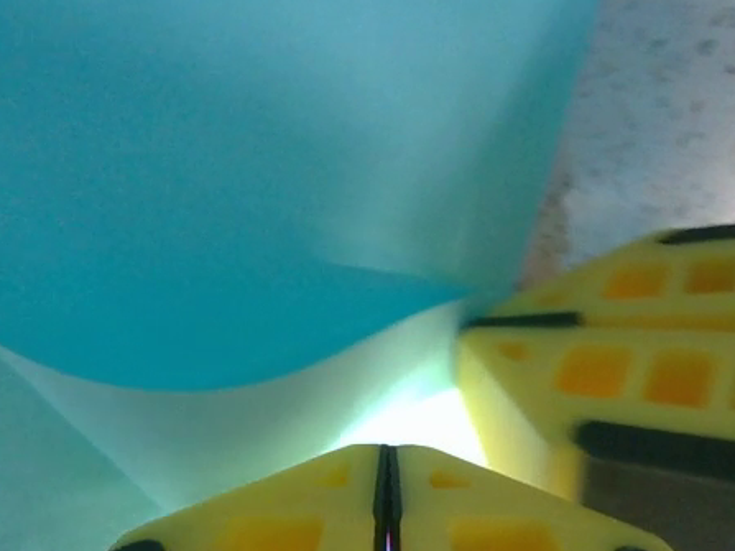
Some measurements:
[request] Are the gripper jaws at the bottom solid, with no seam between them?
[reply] No, a dark line runs down the middle between the two jaws.
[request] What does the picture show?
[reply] A close-up of a smooth, curved, sheet-like object beside robot gripper parts, with a speckled grey surface at the upper right.
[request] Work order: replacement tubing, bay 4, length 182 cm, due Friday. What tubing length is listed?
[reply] The listed tubing length is 182 cm.
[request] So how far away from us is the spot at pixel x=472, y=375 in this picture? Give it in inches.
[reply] 4.3
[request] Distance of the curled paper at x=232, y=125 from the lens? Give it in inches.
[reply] 3.1
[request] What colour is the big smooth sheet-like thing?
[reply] It is blue, with paler teal areas.
